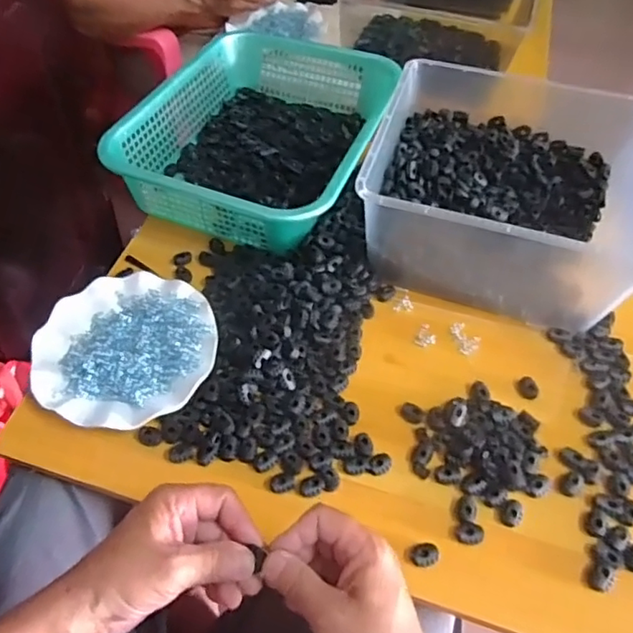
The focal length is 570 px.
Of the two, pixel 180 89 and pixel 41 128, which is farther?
pixel 41 128

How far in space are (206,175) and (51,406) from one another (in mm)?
373

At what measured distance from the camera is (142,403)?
0.54m

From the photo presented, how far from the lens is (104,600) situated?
0.36 m

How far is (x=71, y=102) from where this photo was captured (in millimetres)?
876

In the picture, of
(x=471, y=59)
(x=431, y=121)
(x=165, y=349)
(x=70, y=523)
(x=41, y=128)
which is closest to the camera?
(x=70, y=523)

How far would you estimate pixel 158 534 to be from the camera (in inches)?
15.24

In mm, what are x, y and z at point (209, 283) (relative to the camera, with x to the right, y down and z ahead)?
(-123, -38, 644)

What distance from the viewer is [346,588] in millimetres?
384

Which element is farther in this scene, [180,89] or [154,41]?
[154,41]

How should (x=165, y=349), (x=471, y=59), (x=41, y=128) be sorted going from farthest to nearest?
1. (x=471, y=59)
2. (x=41, y=128)
3. (x=165, y=349)

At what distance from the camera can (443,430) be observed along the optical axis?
1.835 feet

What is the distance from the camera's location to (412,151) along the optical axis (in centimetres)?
70.3

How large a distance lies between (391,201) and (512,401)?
0.23 meters

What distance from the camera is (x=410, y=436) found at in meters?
0.56

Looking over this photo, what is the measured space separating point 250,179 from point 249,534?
470 mm

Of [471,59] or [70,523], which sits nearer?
[70,523]

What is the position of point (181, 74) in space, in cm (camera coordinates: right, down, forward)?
(-19.1, -34.3, 76.7)

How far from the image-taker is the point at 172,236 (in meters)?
0.69

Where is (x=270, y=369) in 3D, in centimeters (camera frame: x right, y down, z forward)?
(-4.6, 5.2, 56.5)

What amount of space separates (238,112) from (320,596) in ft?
2.20

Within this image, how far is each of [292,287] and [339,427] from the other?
0.16 metres

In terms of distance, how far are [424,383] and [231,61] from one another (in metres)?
0.58
